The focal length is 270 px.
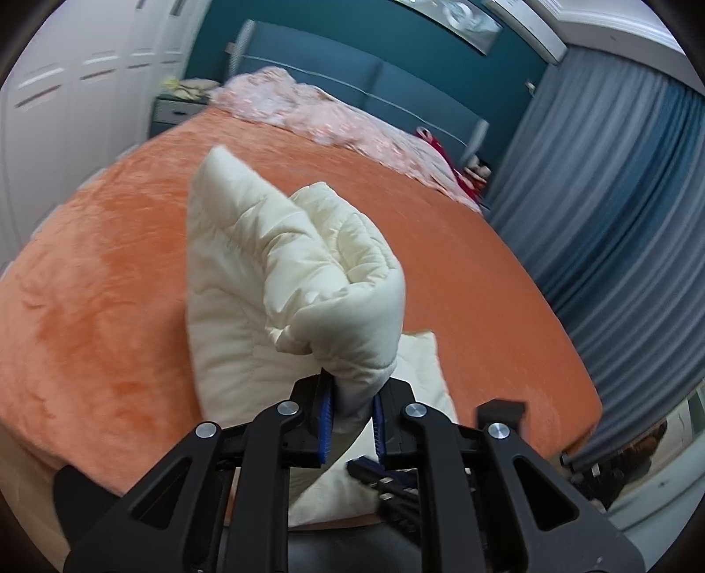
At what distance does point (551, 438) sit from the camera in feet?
1.437

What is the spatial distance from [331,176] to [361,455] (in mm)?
887

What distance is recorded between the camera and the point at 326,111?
1253 mm

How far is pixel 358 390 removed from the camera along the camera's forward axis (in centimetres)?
8.7

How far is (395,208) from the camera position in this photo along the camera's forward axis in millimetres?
957

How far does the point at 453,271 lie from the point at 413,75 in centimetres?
159.9

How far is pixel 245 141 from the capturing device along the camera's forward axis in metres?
0.884

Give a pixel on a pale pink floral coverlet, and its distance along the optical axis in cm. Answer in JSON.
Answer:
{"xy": [309, 115], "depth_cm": 119.1}

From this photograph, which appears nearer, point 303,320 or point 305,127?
point 303,320

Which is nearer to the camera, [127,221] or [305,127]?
[127,221]

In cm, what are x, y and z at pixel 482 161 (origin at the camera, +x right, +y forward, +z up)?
(115.7, 201.1, 110.5)

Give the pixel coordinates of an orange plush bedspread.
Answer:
(110,273)

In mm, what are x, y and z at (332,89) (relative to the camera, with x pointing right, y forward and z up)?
(-121, 1407, 1267)

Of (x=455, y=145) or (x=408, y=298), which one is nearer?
(x=408, y=298)

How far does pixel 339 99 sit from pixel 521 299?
61.81 inches

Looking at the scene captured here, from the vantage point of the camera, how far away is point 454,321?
0.604 metres

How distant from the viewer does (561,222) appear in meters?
1.390

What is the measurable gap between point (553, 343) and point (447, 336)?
0.587 m

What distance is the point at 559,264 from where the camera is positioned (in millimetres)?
1384
